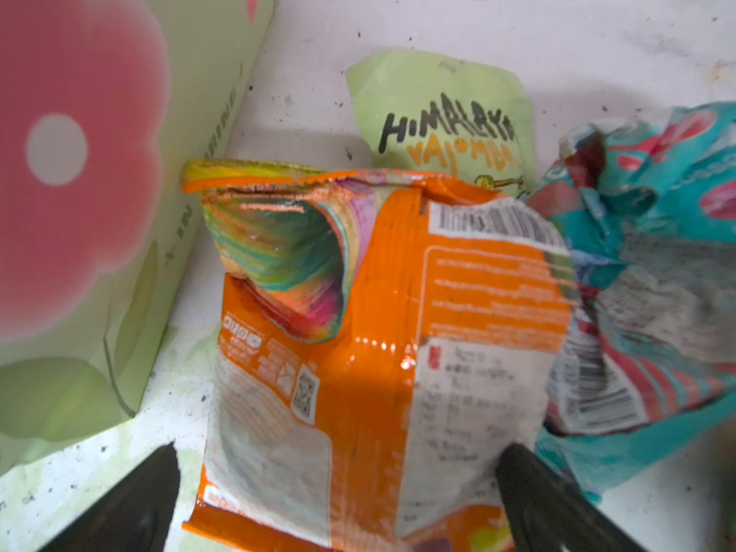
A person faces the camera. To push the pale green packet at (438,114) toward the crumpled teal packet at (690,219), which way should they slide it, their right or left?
left
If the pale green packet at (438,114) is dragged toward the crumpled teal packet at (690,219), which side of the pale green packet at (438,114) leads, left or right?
right
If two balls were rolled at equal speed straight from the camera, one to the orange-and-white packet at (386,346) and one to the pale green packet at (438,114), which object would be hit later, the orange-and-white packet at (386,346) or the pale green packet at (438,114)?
the pale green packet
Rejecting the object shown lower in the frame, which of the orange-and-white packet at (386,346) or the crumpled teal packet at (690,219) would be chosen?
the crumpled teal packet
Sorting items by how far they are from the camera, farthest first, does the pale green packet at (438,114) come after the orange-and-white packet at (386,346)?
no
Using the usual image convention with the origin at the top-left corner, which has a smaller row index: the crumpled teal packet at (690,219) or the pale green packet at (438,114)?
the pale green packet
